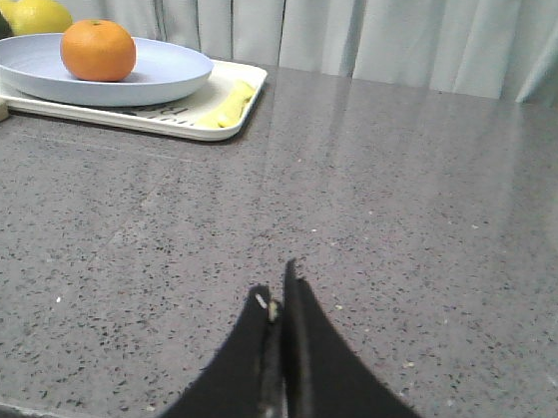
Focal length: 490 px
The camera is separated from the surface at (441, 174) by 0.433 m.
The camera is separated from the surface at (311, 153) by 0.437 m.
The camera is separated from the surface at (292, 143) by 0.453 m.
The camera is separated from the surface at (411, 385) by 0.216 m.
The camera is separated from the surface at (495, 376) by 0.227 m.
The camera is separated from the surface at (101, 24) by 0.490 m.
